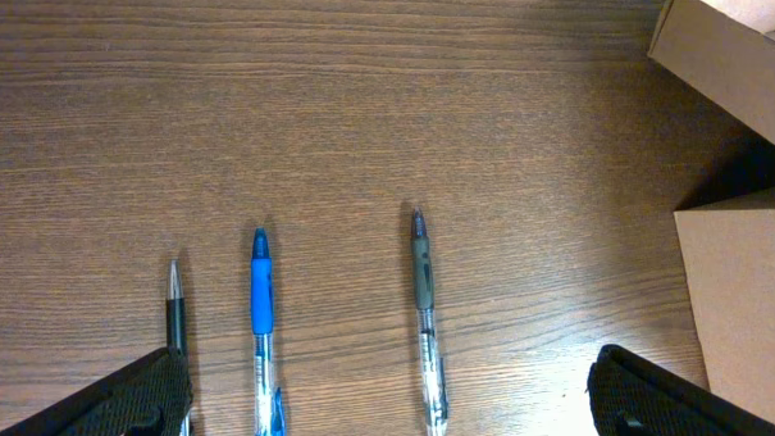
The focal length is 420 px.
The box located at 729,36 stays where it is. Does the blue pen located at 270,426 need to move up or down in the image to get there? Up
To put the blue pen located at 270,426 where the box located at 729,36 is, should it go right or left in the photo? Right
Would the fingertips move past the box located at 729,36 with the gripper advancing 8 centimeters? No
Is advancing the gripper 10 centimeters enough to take its fingertips past the blue pen located at 270,426? Yes
